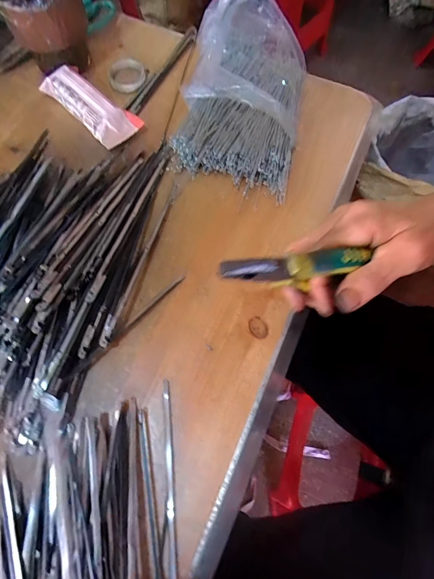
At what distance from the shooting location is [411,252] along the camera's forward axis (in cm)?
20.6

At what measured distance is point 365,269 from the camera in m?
0.215

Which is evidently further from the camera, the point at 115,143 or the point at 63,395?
the point at 115,143

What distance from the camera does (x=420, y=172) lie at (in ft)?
2.296

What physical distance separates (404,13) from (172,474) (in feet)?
7.719

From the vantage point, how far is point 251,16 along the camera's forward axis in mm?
362

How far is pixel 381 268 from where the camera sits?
21.1cm

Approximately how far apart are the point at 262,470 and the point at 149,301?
64.6 centimetres

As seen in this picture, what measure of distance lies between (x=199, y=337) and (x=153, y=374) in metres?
0.050

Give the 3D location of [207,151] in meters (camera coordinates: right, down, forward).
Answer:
(-0.010, -0.150, 0.345)

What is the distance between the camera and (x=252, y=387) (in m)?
0.270

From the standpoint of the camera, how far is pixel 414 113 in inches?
21.68

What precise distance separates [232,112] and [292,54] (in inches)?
4.77

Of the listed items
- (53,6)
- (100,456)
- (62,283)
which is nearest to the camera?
(100,456)

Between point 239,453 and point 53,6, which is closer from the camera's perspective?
point 239,453

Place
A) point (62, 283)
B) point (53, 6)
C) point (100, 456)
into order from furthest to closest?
point (53, 6) → point (62, 283) → point (100, 456)

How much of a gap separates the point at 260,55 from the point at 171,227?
0.243 m

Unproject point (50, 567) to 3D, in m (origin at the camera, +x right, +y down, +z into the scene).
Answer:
(-0.110, 0.183, 0.208)

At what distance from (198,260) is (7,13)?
1.067ft

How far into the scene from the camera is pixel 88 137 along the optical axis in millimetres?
360

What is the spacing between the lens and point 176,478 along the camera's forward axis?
0.802ft

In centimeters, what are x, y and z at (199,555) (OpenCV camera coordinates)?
(-1.2, 19.0, 22.6)

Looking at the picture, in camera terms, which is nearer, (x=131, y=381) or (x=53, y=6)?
(x=131, y=381)
